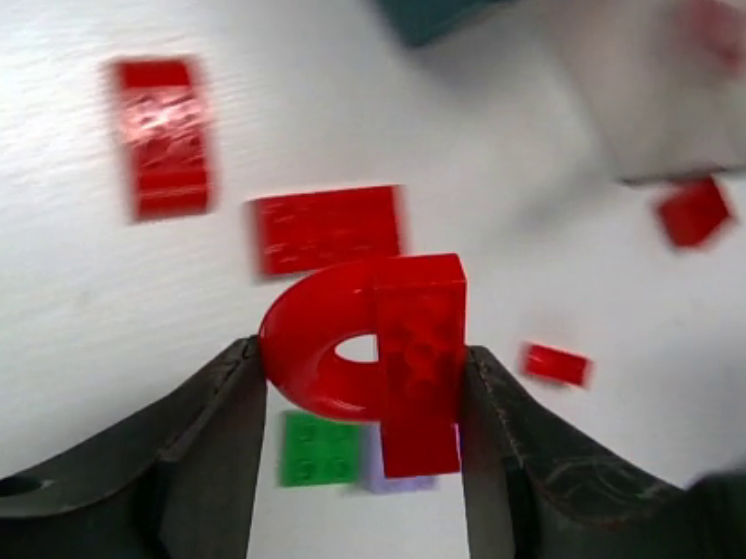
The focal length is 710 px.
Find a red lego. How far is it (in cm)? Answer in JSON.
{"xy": [315, 228], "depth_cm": 29.5}
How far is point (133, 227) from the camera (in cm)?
28.2
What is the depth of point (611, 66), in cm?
38.9
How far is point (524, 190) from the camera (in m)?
0.365
